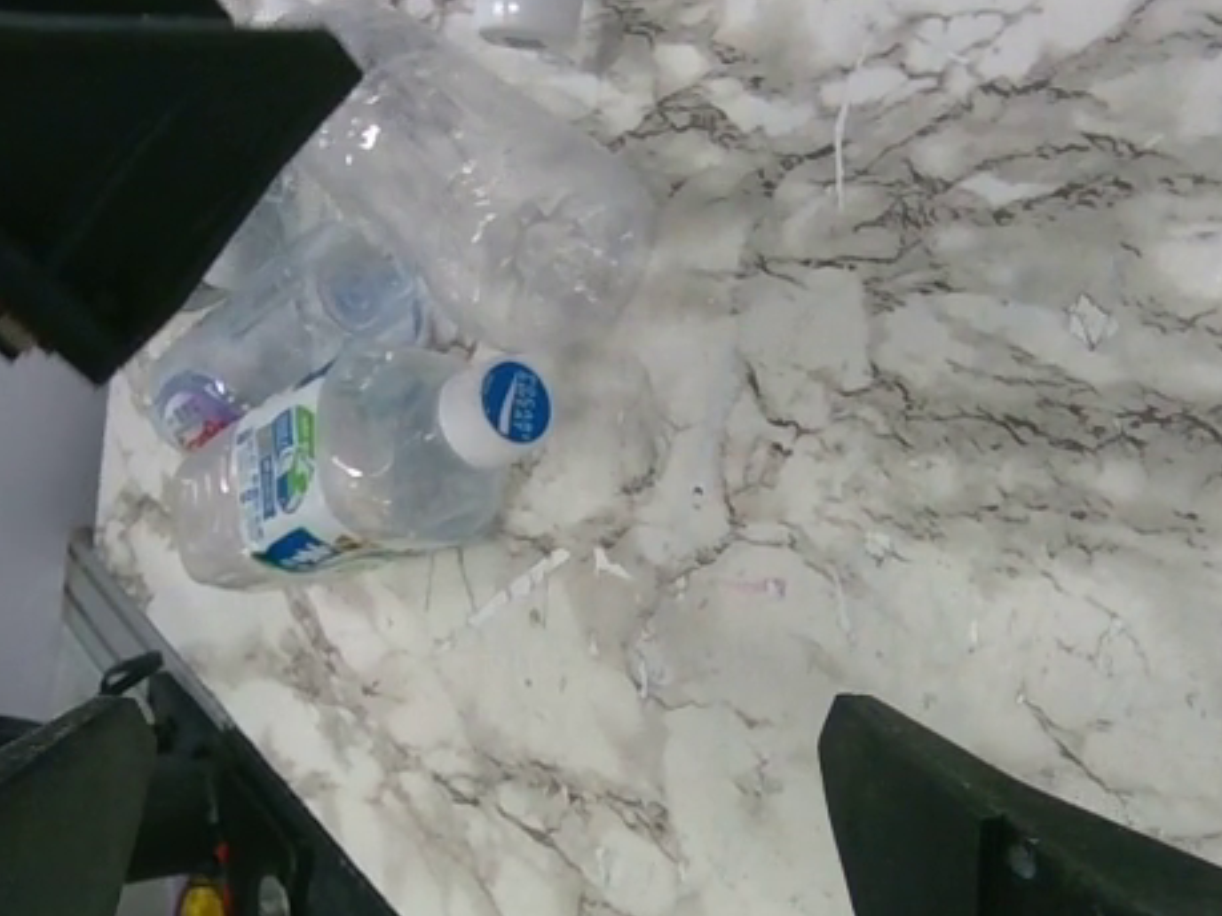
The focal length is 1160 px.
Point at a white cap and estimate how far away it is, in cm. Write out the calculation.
Position in the image: (493, 406)
Edge pixels: (440, 414), (552, 414)
Size in the image = 552 − 440 = 112 px
Real size ≈ 3.3 cm
Distance from the camera = focal length × real size / size in the image = 1160 × 3.3 / 112 = 34.2 cm
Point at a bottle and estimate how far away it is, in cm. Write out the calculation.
Position in the image: (352, 477)
Edge pixels: (338, 358), (385, 557)
Size in the image = √((385 − 338)² + (557 − 358)²) = 204 px
Real size ≈ 6.5 cm
Distance from the camera = focal length × real size / size in the image = 1160 × 6.5 / 204 = 37.0 cm
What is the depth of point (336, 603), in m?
0.49
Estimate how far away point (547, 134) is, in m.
0.32
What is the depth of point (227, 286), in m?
0.49
